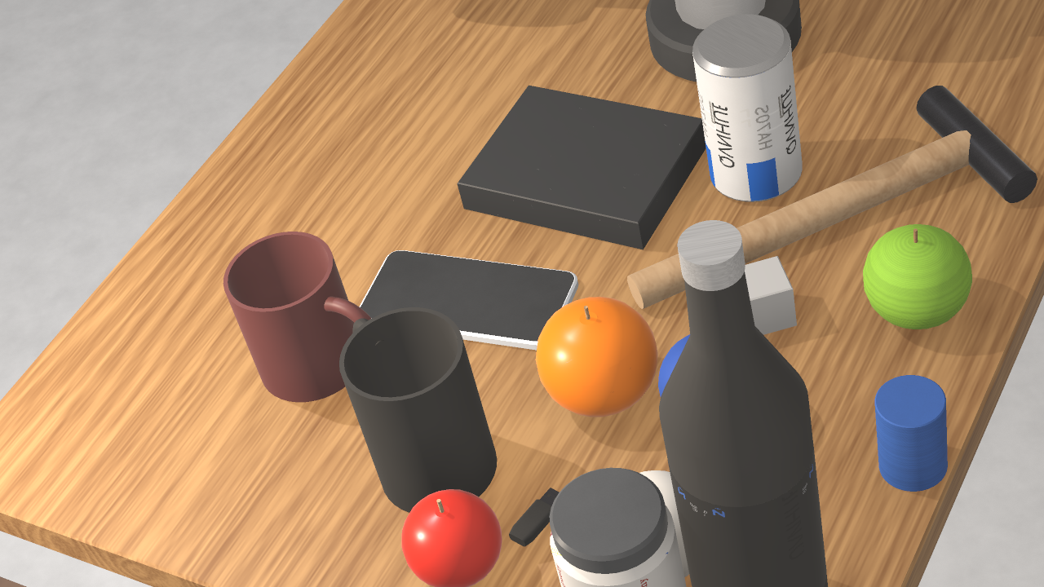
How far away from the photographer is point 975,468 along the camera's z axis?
7.207ft

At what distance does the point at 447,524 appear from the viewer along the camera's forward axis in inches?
42.78

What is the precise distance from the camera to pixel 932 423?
107.0 cm

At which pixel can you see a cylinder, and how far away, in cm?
(911,432), 107.2 cm

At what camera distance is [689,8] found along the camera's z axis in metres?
1.40

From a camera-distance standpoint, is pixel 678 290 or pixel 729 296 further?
pixel 678 290

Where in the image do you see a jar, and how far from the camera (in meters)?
(614,532), 0.957 meters

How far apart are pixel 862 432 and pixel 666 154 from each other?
0.28 metres

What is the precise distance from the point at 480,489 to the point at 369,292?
0.20 m

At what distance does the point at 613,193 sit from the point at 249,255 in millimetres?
259

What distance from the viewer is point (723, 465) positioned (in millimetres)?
916

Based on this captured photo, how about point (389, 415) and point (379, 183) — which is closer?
point (389, 415)

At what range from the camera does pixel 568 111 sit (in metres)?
1.38

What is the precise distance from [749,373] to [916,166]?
1.407 feet

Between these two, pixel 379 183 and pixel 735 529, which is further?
pixel 379 183

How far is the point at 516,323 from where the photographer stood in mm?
1258

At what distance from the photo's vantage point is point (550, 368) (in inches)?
45.72

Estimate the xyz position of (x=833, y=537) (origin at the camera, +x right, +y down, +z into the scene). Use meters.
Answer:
(0.185, 0.145, 1.098)

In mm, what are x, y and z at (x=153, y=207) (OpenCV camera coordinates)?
(-559, -131, 2810)
